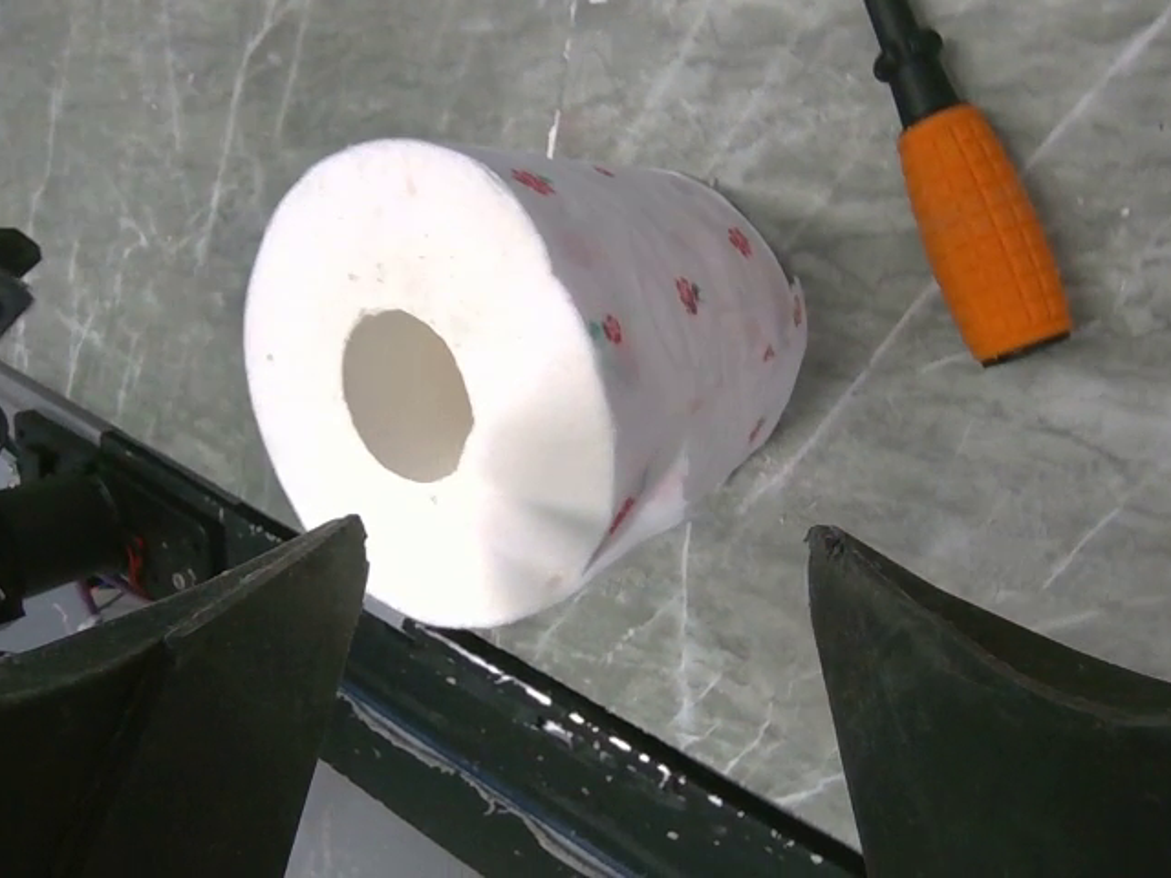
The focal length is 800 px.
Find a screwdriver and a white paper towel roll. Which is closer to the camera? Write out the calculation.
Screwdriver: pixel (981, 233), depth ~ 19.0 cm
White paper towel roll: pixel (529, 311), depth ~ 15.4 cm
Depths: 15.4 < 19.0
Closer: white paper towel roll
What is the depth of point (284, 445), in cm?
20.2
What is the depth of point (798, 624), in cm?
26.9
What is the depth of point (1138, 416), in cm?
20.5
